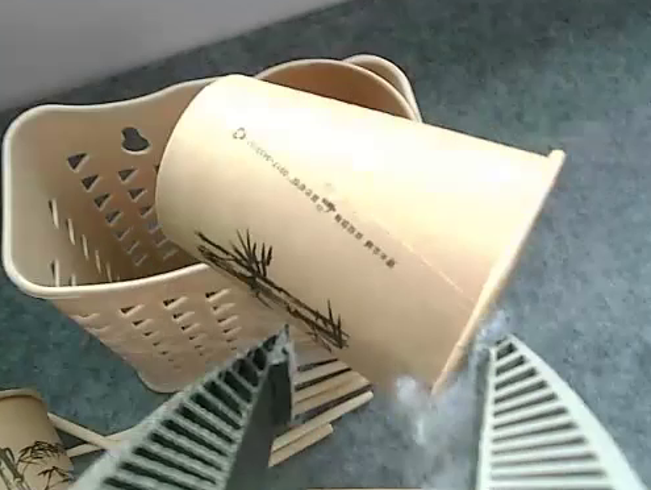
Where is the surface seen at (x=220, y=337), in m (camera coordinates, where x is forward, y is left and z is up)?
(0.267, 0.048, -0.042)

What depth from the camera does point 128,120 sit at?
228mm

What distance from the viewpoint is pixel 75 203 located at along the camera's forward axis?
254 mm

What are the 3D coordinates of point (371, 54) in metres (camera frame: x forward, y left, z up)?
(0.438, -0.034, 0.139)

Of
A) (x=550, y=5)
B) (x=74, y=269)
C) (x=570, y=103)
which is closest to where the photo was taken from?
(x=74, y=269)

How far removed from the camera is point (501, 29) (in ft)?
1.473

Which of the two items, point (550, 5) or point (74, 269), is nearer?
point (74, 269)

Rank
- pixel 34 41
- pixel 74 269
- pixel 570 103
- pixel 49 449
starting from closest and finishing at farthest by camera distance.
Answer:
pixel 74 269 → pixel 49 449 → pixel 34 41 → pixel 570 103

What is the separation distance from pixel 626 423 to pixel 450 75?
252 millimetres

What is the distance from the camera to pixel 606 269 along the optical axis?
0.366 m

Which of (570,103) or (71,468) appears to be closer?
(71,468)

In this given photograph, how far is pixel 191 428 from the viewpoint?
99mm

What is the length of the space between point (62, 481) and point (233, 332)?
99 mm

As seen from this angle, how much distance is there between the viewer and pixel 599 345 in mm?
344

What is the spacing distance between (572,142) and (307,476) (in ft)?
0.904

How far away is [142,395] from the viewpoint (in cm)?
32.6

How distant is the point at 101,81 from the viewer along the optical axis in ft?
1.396

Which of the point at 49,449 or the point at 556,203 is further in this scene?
the point at 556,203

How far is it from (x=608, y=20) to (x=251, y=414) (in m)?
0.458

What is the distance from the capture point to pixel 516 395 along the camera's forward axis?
0.337 feet

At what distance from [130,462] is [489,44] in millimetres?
424

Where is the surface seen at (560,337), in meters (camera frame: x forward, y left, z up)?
(0.346, -0.135, -0.053)

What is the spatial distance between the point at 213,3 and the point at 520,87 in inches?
8.76
